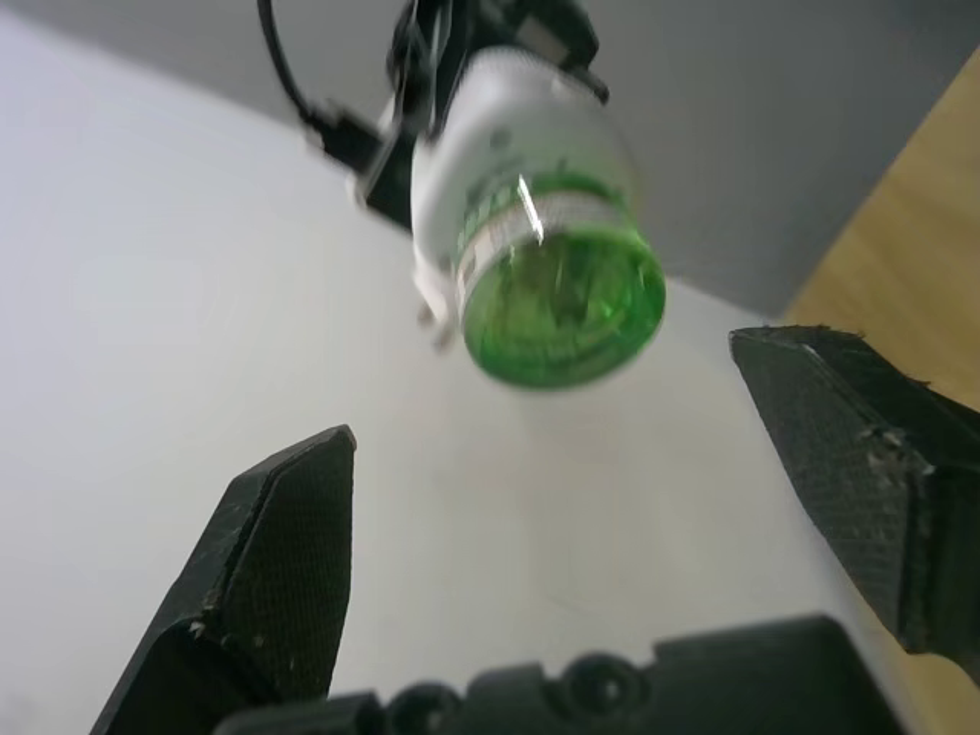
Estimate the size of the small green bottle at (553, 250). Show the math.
Real size ~ 5.2 cm
Edge pixels: (541, 174), (576, 384)
Size in the image = sqrt((576 - 541)**2 + (384 - 174)**2) = 213 px
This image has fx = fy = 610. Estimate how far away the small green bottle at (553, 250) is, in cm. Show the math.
Distance from the camera = focal length * real size / size in the image = 610 * 5.2 / 213 = 14.9 cm
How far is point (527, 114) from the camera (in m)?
0.142
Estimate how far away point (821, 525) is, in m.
0.081
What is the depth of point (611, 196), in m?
0.143
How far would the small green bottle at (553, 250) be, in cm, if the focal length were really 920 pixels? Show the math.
Distance from the camera = focal length * real size / size in the image = 920 * 5.2 / 213 = 22.5 cm
